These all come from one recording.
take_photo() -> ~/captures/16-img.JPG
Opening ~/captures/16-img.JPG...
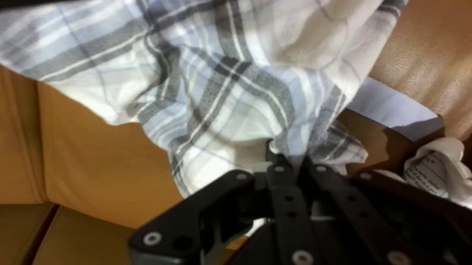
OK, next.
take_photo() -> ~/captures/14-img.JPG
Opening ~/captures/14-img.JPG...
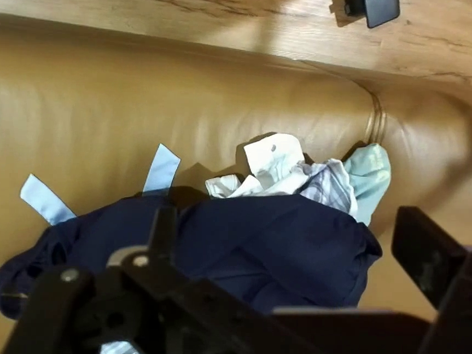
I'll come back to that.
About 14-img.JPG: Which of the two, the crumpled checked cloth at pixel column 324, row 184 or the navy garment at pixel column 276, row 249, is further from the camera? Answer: the crumpled checked cloth
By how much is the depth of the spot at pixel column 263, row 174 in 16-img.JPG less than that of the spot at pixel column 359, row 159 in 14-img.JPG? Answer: 43.3 centimetres
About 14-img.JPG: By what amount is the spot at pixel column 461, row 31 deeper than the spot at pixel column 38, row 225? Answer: 57.7 centimetres
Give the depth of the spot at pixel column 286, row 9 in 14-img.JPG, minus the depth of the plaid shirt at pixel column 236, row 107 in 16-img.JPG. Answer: 77.2 centimetres
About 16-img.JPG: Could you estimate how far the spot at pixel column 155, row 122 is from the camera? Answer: 18.0 centimetres
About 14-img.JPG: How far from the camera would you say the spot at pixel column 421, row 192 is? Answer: 63.2 centimetres
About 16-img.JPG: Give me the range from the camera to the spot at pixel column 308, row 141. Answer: 14.4 centimetres
